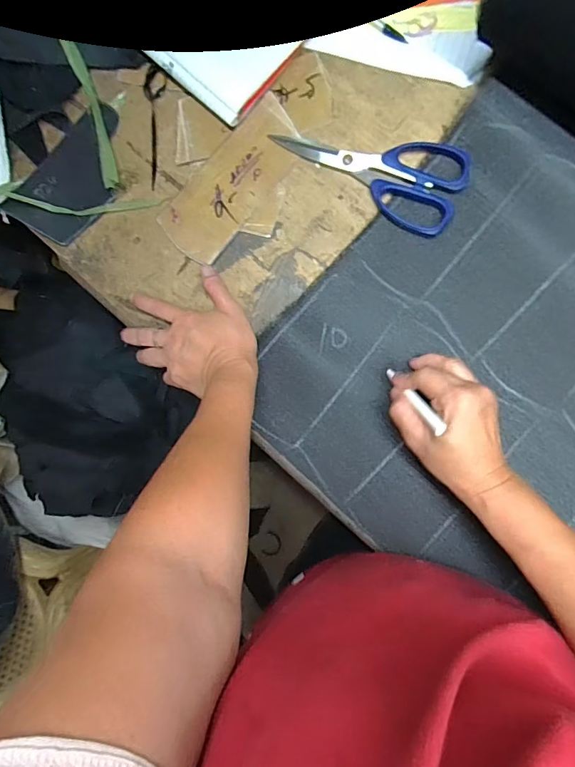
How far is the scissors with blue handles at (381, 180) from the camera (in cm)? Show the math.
Edges: (278, 146), (467, 155)
Actual size ~ 17.7 cm
Apparent size = sqrt((467 - 278)**2 + (155 - 146)**2) = 189 px
Focal length ~ 440 px
Distance from the camera = focal length * actual size / apparent size = 440 * 17.7 / 189 = 41.2 cm
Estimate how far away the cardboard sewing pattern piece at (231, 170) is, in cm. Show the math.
Edges: (295, 129), (183, 255)
Actual size ~ 16.5 cm
Apparent size = sqrt((295 - 183)**2 + (255 - 129)**2) = 169 px
Distance from the camera = focal length * actual size / apparent size = 440 * 16.5 / 169 = 43.0 cm
